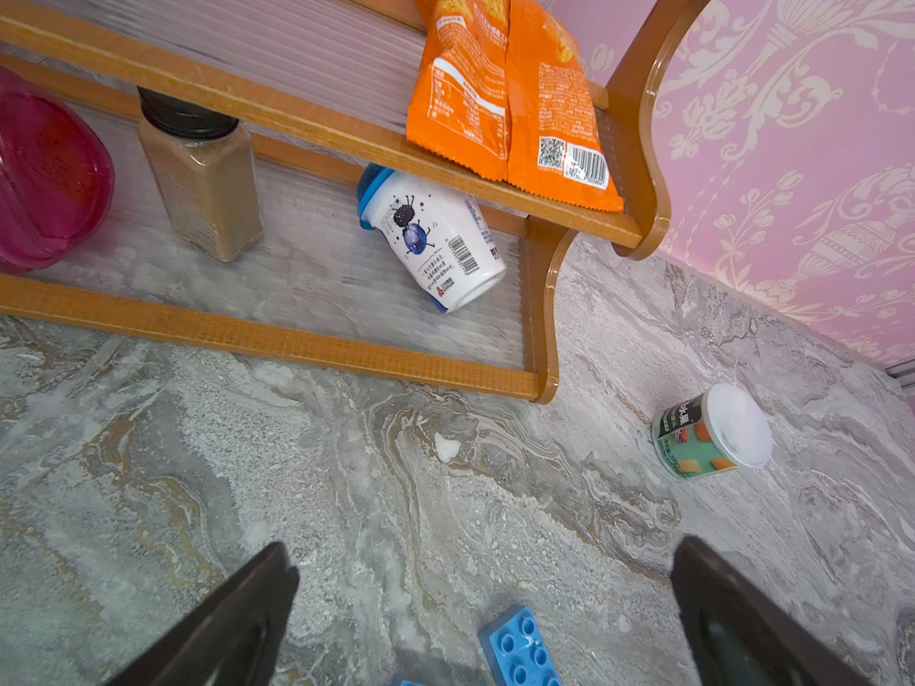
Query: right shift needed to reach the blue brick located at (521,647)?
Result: yes
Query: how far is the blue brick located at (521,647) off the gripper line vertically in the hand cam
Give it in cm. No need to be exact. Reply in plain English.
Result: From the hand camera's perspective, the blue brick located at (521,647) is offset from the gripper centerline by 18 centimeters down.
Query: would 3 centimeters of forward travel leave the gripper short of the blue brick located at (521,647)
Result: yes
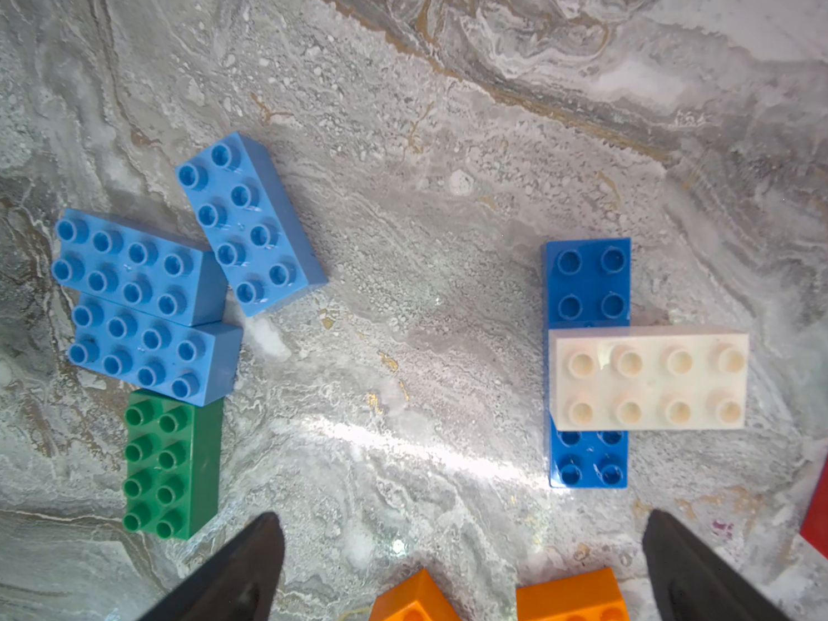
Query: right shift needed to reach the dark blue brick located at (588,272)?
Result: yes
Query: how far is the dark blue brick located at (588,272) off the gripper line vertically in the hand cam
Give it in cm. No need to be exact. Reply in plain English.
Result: From the hand camera's perspective, the dark blue brick located at (588,272) is offset from the gripper centerline by 4 centimeters up.
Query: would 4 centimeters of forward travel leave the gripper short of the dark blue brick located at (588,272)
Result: yes
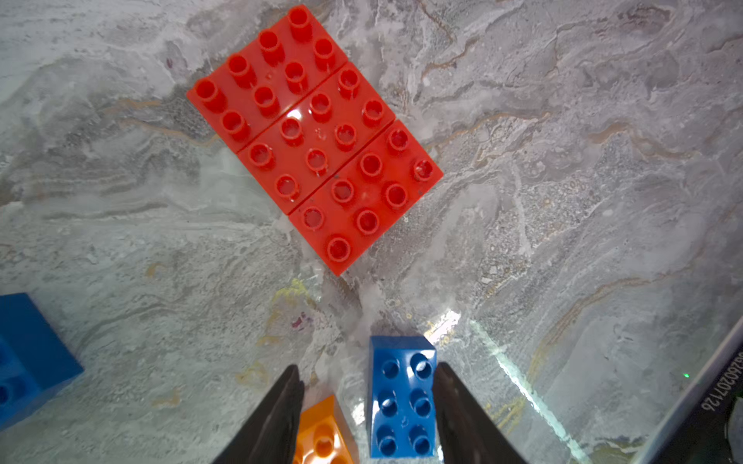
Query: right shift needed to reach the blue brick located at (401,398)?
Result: yes
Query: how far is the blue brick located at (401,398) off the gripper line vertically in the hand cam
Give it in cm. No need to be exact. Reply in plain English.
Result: From the hand camera's perspective, the blue brick located at (401,398) is offset from the gripper centerline by 4 centimeters down.
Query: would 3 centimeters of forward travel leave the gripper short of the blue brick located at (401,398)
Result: no
